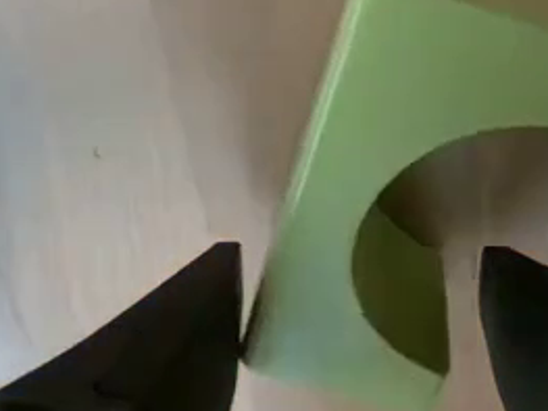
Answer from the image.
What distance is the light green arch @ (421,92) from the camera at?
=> It's roughly 7.8 cm from the lens.
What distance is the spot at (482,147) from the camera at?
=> It's roughly 11.1 cm from the lens.
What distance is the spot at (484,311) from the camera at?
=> It's roughly 10.3 cm from the lens.
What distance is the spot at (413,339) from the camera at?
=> It's roughly 10.6 cm from the lens.
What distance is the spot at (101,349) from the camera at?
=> It's roughly 7.1 cm from the lens.
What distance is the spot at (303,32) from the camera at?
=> It's roughly 10.5 cm from the lens.
